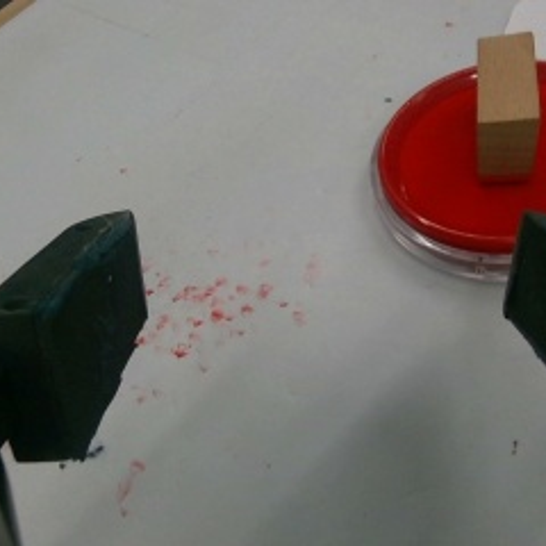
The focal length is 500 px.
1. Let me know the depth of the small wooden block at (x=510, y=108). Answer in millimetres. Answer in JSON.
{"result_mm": 125}
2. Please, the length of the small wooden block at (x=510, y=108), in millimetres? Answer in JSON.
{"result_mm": 41}
